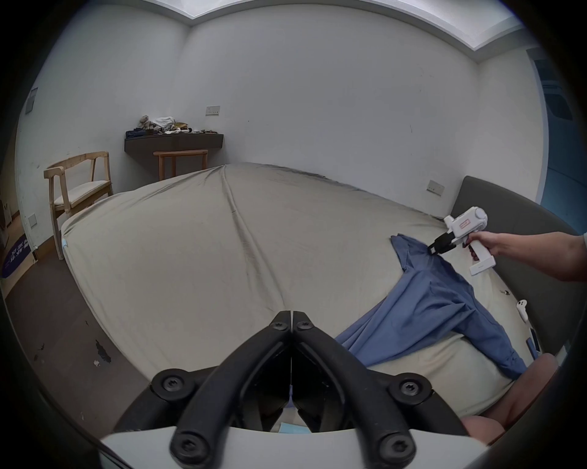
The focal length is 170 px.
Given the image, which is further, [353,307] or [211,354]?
[353,307]

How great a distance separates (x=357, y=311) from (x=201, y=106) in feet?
6.932

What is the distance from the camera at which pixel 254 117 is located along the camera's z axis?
1.289 metres

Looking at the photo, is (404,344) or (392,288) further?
(392,288)

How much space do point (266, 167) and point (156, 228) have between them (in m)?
1.128

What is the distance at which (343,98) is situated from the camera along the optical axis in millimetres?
1060

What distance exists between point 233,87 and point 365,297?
1882 millimetres

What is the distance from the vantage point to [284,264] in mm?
355

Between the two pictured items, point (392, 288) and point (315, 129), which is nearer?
point (392, 288)

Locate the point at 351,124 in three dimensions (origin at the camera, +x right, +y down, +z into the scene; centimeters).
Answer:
(45.3, -88.0, 114.5)

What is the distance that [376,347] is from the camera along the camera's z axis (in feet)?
0.686

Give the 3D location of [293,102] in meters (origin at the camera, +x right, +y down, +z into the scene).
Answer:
(-0.002, -1.101, 1.163)

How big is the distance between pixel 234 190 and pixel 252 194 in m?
0.097

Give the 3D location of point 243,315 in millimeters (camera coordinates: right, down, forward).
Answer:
(-75, 120, 235)

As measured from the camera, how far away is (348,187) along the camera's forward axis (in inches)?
49.73

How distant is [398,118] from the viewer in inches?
39.95

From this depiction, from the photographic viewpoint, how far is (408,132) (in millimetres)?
1040

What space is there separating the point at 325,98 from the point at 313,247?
131.7 centimetres

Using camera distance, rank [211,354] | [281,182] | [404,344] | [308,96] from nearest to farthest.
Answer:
1. [211,354]
2. [404,344]
3. [281,182]
4. [308,96]

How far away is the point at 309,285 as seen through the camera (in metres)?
0.316

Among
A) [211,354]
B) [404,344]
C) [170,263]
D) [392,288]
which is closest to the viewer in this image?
[211,354]

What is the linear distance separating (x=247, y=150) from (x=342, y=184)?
35.75 inches

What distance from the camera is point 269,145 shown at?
1.380 meters
